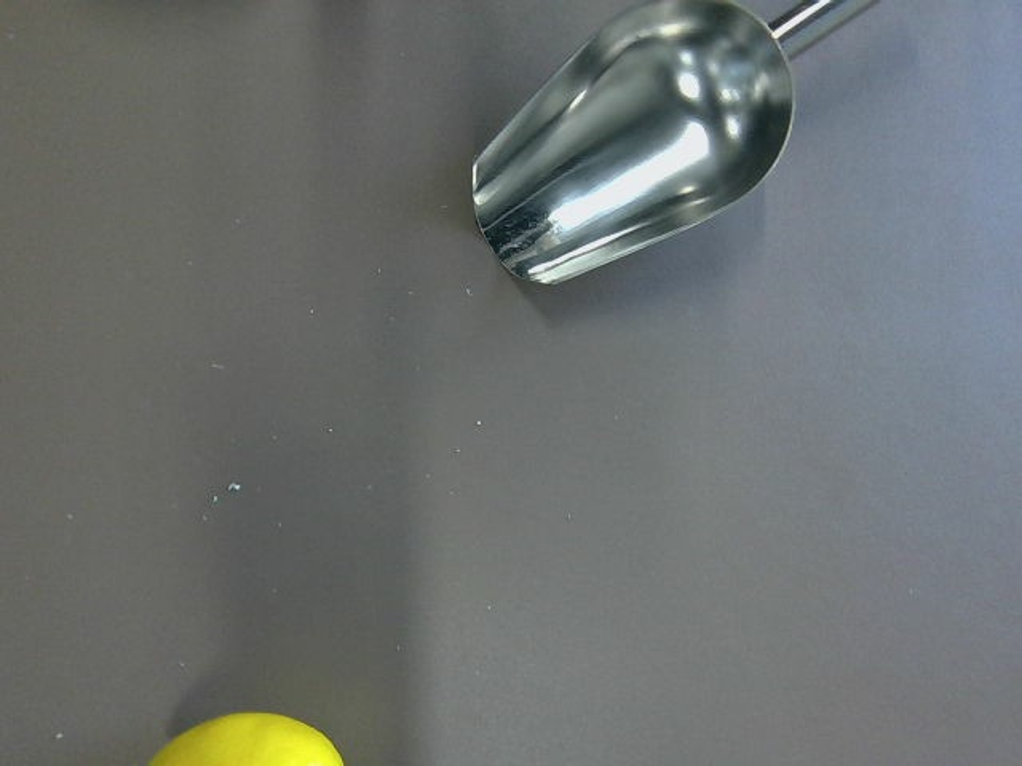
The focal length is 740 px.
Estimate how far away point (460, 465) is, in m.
0.351
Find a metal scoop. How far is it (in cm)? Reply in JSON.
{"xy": [639, 144], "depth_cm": 33.0}
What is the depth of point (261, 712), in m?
0.346
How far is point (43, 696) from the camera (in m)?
0.346
